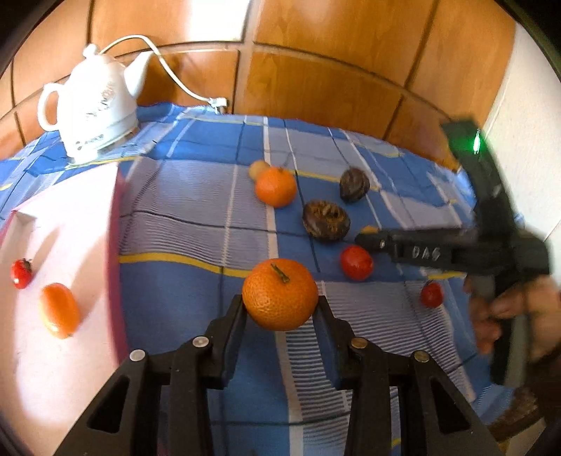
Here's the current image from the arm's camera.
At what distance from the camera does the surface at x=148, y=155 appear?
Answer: Close to 229 mm.
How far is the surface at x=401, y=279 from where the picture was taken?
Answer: The camera is 191 mm from the surface at x=401, y=279.
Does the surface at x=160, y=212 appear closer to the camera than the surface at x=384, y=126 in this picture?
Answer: yes
